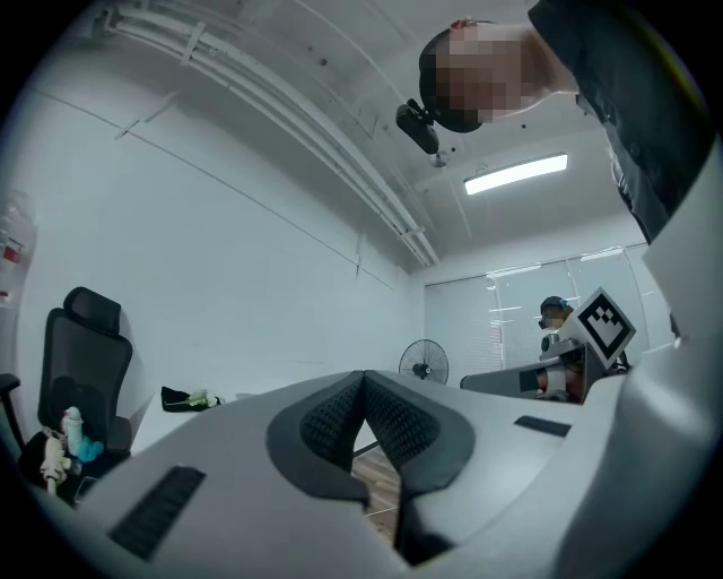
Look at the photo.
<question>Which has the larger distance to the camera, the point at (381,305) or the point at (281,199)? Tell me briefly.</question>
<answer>It's the point at (381,305).</answer>
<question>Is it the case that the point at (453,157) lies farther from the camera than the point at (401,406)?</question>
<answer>Yes.</answer>
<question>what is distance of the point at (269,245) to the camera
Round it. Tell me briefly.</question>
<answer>Estimated at 1.2 m.</answer>
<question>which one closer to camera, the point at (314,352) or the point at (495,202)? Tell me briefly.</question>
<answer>The point at (314,352) is in front.</answer>
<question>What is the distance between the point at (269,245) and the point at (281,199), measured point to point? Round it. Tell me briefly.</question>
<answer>It comes to 0.5 m.</answer>
